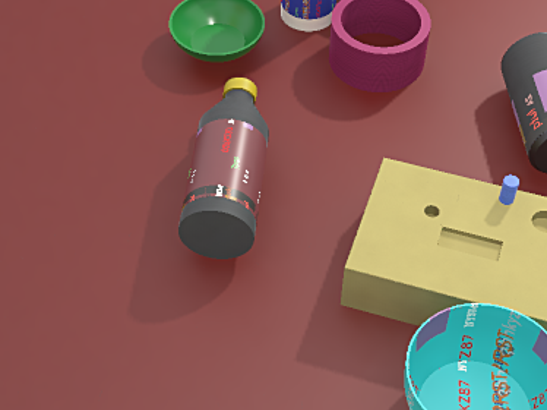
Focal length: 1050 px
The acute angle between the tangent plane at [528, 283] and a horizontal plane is 0 deg.
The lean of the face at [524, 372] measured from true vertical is 25 deg.
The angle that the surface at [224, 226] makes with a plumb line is 0 deg.
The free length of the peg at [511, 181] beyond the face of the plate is 2 cm.
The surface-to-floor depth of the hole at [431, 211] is 1 cm.
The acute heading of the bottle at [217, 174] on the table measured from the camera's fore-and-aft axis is 5 deg.
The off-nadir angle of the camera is 40 deg.
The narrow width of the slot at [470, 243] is 2 cm.
